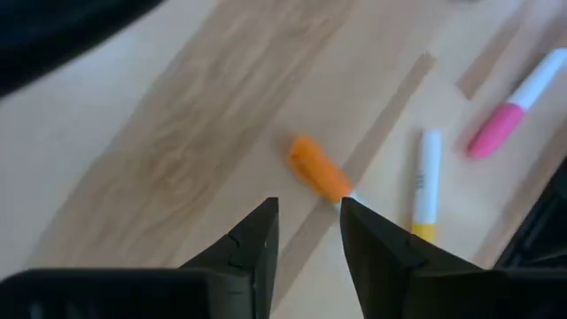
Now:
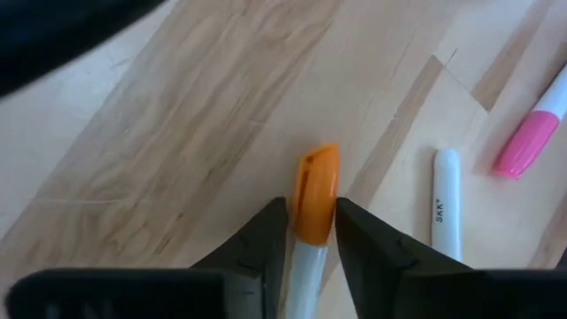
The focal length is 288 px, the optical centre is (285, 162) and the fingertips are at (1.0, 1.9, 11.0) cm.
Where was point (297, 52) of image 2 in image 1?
[313, 45]
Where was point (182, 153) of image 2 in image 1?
[218, 122]
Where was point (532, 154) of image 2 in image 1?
[500, 138]
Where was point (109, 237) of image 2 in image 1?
[162, 179]
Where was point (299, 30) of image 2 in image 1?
[317, 23]
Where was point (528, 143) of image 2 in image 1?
[498, 130]
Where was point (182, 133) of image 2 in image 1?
[218, 110]
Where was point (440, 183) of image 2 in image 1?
[423, 158]
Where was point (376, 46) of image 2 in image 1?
[378, 42]
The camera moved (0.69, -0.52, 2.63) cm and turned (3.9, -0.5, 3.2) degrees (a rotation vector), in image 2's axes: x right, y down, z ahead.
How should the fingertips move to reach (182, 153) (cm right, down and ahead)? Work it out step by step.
Match in image 1: (218, 122)
Lens distortion: small
Without the rotation = (218, 122) rotated by (-3.9, 0.5, -3.2) degrees = (220, 146)
Disparity in x = 220 - 182 = 38 px
Pixels from centre = 220 - 285 = -65 px
Depth = (focal length * move right - pixels from centre * move ahead) / disparity = (288 * 0.69 - (-65) * 2.63) / 38 = (198.72 - (-170.95)) / 38 = 369.67 / 38 = 9.7 cm
Right of the camera = (x - centre x) * depth / focal length = (182 - 285) * 9.7 / 288 = -3.5 cm
Down from the camera = (y - centre y) * depth / focal length = (153 - 162) * 9.7 / 288 = -0.3 cm
Offset = (right, down, depth) - fingertips = (-3.5, -0.3, 9.7) - (1.0, 1.9, 11.0) = (-4.5, -2.2, -1.3) cm
If I closed now, would that point be between the fingertips? no
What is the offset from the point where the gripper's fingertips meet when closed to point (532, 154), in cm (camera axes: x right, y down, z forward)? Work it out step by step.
Match in image 1: (500, 138)
Lens distortion: small
Without the rotation = (500, 138) rotated by (-3.9, 0.5, -3.2) degrees = (502, 146)
Disparity in x = 502 - 532 = -30 px
Pixels from centre = 502 - 285 = 217 px
Depth = (focal length * move right - pixels from centre * move ahead) / disparity = (288 * 0.69 - 217 * 2.63) / (-30) = (198.72 - 570.71) / (-30) = -371.99 / (-30) = 12.4 cm
Right of the camera ~ 10.8 cm
Down from the camera ~ -0.3 cm
Offset = (right, down, depth) - fingertips = (10.8, -0.3, 12.4) - (1.0, 1.9, 11.0) = (9.8, -2.2, 1.4) cm
If I closed now, would that point be between the fingertips? no
